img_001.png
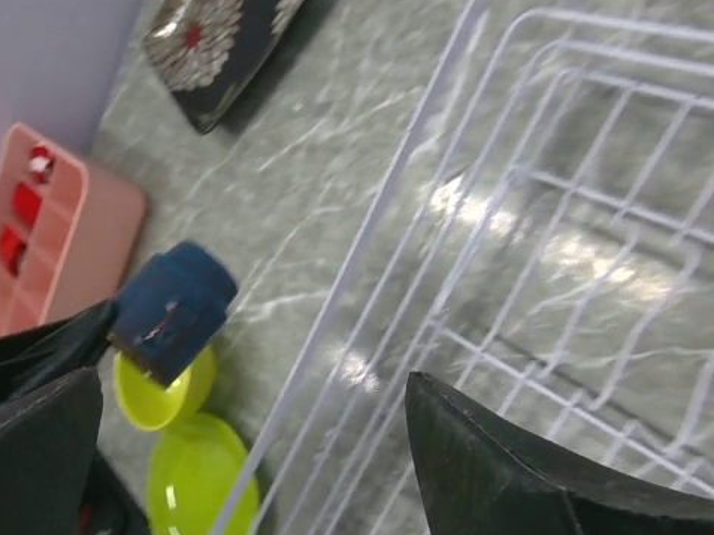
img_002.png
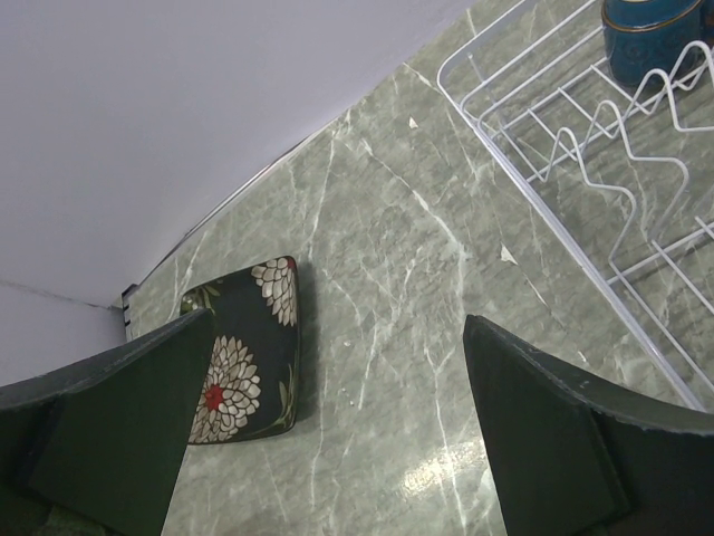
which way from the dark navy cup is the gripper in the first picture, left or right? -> right
